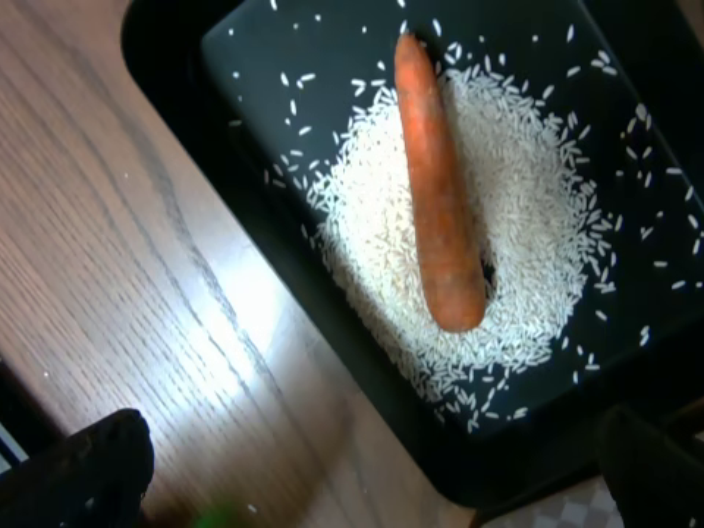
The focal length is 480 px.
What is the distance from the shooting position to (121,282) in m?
0.26

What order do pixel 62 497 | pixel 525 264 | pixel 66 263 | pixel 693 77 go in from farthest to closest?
pixel 66 263
pixel 525 264
pixel 693 77
pixel 62 497

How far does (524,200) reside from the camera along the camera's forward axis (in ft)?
0.73

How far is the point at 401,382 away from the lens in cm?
24.7

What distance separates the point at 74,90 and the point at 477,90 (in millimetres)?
200

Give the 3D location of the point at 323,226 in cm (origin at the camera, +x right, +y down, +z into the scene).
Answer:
(-1.4, -1.9, 23.9)

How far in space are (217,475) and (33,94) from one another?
22.9cm

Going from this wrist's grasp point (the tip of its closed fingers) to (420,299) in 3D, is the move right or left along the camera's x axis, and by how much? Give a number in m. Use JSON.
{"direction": "right", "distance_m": 0.032}

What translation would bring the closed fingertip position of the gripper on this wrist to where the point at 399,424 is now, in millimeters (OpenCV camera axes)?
(21, 44, 135)

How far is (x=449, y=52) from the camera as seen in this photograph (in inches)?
8.49

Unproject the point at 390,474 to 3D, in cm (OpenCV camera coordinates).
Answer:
(2.2, 11.8, 26.6)

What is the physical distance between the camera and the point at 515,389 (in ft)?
0.80

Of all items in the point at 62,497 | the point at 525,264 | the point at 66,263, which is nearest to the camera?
the point at 62,497

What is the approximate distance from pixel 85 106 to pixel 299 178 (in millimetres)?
116

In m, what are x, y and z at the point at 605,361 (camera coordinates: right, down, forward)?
(0.129, 0.050, 0.237)

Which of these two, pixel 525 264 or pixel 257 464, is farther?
pixel 257 464

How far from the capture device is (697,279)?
0.733ft

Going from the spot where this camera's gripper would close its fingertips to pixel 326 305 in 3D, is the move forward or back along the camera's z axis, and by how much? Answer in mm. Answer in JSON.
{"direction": "forward", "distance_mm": 142}

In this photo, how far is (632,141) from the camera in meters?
0.21

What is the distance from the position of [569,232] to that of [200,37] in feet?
0.66

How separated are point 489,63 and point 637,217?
0.331ft

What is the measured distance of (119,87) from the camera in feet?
0.79

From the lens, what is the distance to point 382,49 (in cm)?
21.9

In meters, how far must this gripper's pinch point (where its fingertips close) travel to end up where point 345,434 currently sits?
0.18

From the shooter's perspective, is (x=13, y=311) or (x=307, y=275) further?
(x=13, y=311)

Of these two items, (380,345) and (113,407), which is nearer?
(380,345)

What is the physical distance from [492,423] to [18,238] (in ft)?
0.90
